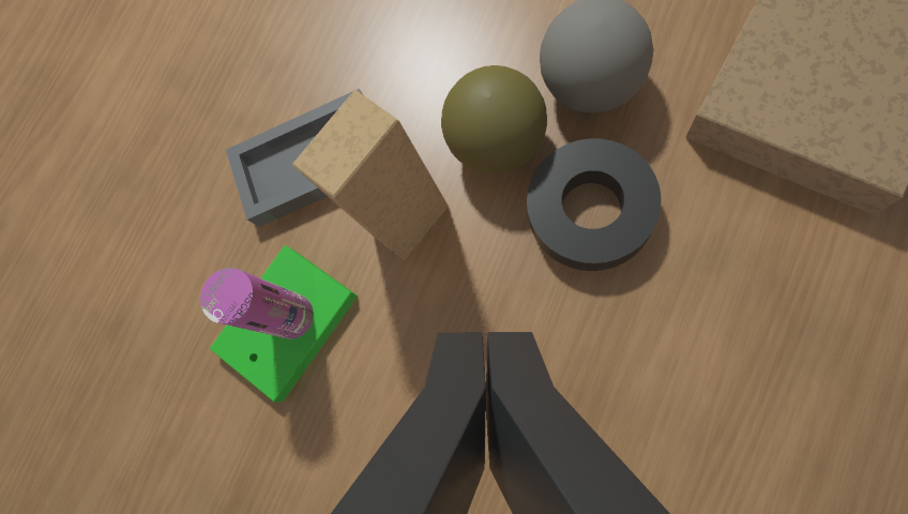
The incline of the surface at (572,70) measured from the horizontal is 50 degrees.
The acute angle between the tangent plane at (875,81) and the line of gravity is 90 degrees.
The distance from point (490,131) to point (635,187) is 8.1 cm.
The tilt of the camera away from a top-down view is 17 degrees.
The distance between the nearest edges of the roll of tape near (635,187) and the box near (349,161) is 4.6 cm.
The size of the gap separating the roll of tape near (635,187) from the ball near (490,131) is 0.6 cm.
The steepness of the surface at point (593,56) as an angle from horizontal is 33 degrees.
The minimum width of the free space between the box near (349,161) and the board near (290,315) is 3.2 cm.
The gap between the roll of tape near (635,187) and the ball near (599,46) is 1.4 cm.
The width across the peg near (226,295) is 2.5 cm.
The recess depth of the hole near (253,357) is 0.8 cm.
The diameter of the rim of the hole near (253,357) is 0.5 cm.
